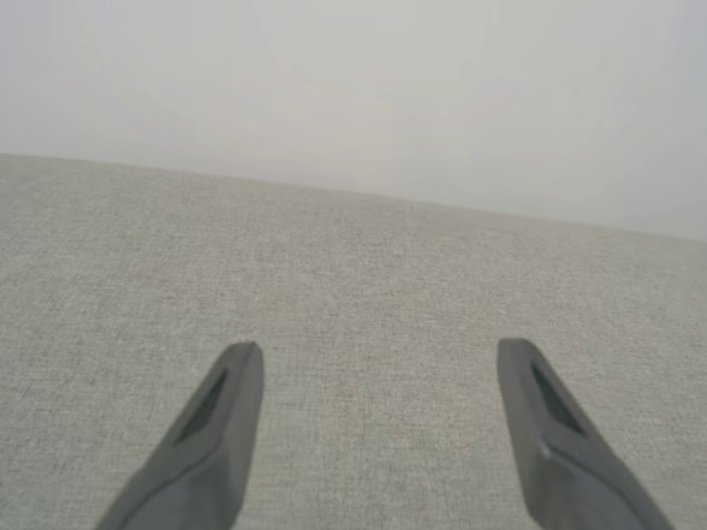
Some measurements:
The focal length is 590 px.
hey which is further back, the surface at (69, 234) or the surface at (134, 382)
surface at (69, 234)
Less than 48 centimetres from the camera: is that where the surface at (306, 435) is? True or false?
True.
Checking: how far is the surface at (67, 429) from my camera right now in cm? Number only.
22.3
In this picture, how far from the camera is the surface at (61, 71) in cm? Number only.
60.3
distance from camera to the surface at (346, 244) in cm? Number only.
37.0
